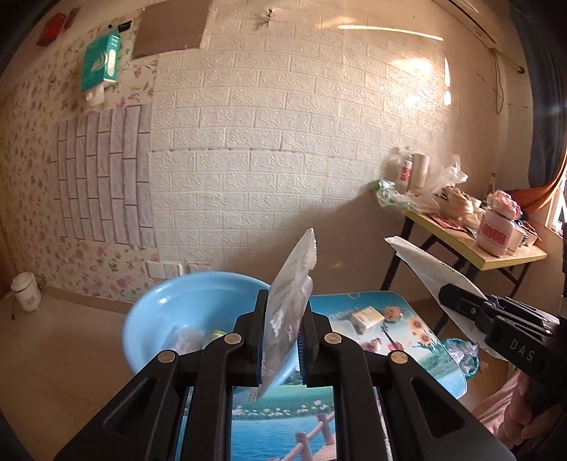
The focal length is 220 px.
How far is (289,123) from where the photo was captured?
693 millimetres

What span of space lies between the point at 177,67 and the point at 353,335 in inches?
38.18

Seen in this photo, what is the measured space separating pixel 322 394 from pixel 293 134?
75.6 centimetres

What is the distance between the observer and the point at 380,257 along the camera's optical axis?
1.00 m

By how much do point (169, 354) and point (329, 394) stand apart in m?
0.30

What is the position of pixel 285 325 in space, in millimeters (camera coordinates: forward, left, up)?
(90, -1, -37)

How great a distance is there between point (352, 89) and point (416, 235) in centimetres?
70.9

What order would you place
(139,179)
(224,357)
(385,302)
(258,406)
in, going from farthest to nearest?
(139,179) → (385,302) → (258,406) → (224,357)

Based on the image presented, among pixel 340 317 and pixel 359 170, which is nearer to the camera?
pixel 340 317

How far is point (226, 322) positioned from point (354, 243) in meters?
0.72

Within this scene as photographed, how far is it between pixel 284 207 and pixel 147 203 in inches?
21.76

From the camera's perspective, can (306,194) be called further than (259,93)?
Yes

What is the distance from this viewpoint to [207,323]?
370 millimetres

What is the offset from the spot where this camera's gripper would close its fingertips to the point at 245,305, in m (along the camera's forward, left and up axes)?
(0.241, 0.067, -0.079)

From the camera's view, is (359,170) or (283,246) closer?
(359,170)

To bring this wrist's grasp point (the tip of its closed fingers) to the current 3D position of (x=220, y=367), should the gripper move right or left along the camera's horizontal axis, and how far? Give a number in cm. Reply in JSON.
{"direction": "left", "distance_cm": 2.0}

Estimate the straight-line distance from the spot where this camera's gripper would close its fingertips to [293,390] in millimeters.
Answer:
241

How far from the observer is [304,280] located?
10.3 cm

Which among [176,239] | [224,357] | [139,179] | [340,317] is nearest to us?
[224,357]

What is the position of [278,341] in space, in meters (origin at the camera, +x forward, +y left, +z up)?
(0.086, 0.002, -0.043)

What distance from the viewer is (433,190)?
722 millimetres

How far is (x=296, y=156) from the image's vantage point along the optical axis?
750 mm

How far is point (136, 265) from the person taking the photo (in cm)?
84.9

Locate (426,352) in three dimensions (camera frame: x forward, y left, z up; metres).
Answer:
(0.335, -0.297, -0.231)

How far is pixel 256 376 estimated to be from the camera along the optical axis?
64mm

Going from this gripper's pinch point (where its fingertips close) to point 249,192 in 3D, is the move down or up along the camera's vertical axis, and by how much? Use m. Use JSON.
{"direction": "up", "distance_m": 0.213}

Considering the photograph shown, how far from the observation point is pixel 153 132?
0.62 meters
